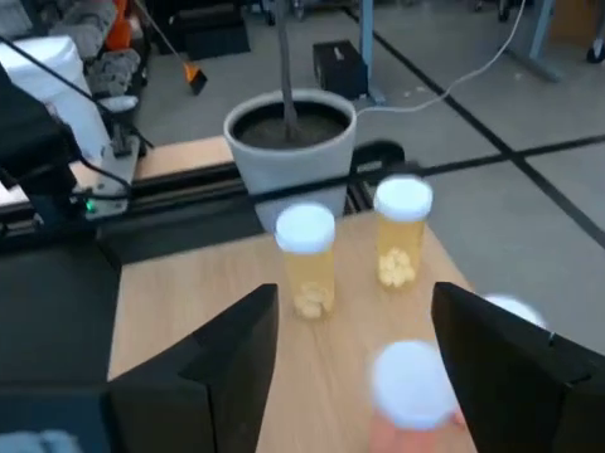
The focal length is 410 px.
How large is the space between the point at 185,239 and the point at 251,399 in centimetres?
43.9

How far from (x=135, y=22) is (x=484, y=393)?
12.770ft

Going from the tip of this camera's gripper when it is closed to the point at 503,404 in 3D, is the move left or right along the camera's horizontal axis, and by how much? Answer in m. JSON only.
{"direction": "right", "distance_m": 0.022}

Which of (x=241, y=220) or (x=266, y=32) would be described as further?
(x=266, y=32)

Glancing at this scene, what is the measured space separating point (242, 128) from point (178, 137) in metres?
2.144

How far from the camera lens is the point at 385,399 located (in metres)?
0.127

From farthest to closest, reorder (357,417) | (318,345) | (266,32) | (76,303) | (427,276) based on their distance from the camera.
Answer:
(266,32) → (76,303) → (427,276) → (318,345) → (357,417)

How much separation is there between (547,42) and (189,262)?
143.08 inches

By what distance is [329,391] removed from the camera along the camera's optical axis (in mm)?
188

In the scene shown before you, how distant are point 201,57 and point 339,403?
3.669 meters

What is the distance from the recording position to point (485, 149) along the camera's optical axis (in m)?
2.061

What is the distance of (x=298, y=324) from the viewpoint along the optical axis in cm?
21.7

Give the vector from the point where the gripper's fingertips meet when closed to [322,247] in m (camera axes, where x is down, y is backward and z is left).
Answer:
(-0.010, -0.076, 0.005)

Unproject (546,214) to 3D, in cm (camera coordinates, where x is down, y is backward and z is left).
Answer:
(-5.1, -167.7, -102.7)

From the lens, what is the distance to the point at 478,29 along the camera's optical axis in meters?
3.363

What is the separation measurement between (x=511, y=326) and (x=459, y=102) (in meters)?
2.664

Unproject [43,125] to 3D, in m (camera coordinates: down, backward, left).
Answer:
(-0.109, -0.446, 0.279)

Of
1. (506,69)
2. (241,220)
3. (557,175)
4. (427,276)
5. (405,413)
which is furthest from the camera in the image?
(506,69)

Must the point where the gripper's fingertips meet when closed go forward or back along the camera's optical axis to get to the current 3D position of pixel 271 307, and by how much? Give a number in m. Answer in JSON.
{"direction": "back", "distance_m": 0.018}

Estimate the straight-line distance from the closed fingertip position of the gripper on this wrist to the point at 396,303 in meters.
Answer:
0.120

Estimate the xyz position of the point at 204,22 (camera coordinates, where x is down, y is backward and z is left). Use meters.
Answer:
(-1.690, -3.386, 0.804)

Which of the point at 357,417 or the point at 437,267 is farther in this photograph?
the point at 437,267

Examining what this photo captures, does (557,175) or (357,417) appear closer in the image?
(357,417)

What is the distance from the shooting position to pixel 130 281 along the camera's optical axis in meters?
0.250

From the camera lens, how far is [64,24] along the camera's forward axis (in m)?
2.280

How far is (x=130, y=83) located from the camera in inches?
106.55

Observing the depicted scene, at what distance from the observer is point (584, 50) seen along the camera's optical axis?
111.55 inches
